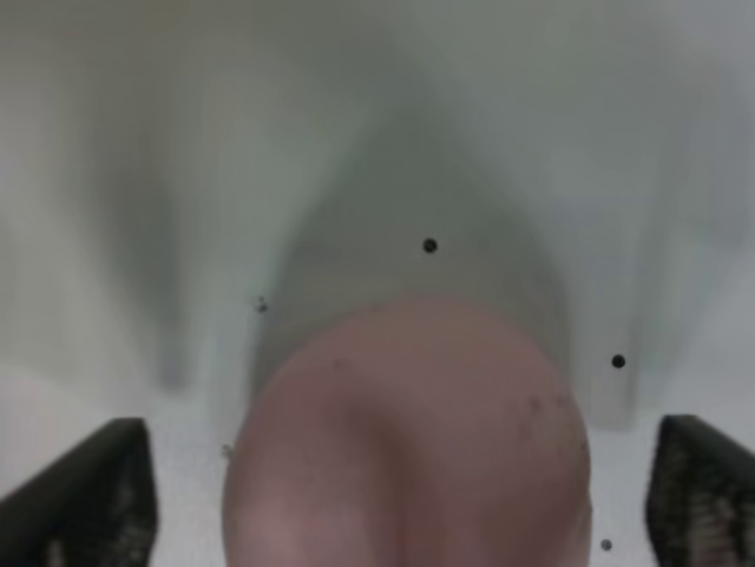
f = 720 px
* **Wrist camera up/down from the gripper axis toward the peach seen at x=407, y=437:** up
